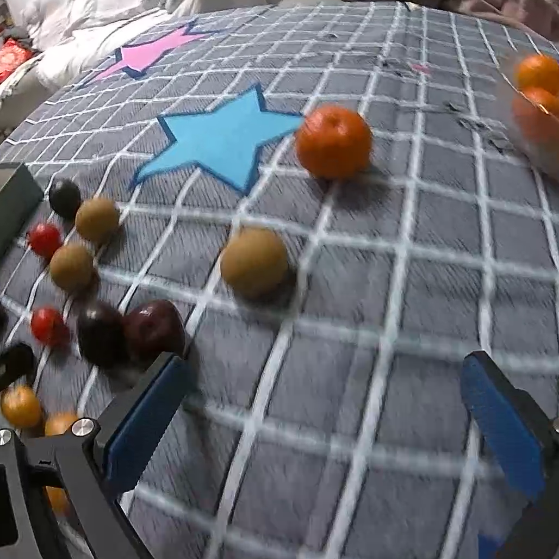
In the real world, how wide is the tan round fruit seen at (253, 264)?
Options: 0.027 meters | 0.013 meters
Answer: 0.027 meters
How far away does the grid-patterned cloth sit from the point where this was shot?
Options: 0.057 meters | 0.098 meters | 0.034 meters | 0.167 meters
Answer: 0.098 meters
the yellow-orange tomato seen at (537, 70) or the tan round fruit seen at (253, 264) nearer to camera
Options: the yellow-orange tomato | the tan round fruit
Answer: the tan round fruit
